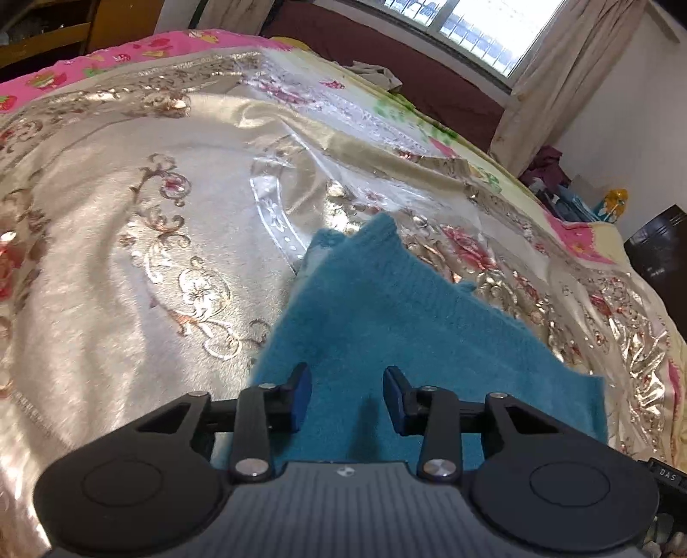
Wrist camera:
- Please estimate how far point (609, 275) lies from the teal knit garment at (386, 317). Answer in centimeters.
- distance from point (609, 275) to the teal knit garment at (386, 317) is roughly 97.2 cm
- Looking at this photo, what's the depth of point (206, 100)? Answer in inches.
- Relative to the camera, point (206, 100) sits at a depth of 13.0 in.
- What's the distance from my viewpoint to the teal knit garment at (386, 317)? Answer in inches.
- From where the picture was taken, the teal knit garment at (386, 317) is about 8.4 in away.
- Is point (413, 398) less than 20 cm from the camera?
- Yes.
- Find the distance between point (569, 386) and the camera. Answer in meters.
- Relative to the camera, point (569, 386) sits at a depth of 0.283 m.
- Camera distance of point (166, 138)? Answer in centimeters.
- The estimated depth of point (166, 138) from the camera is 25.1 cm.
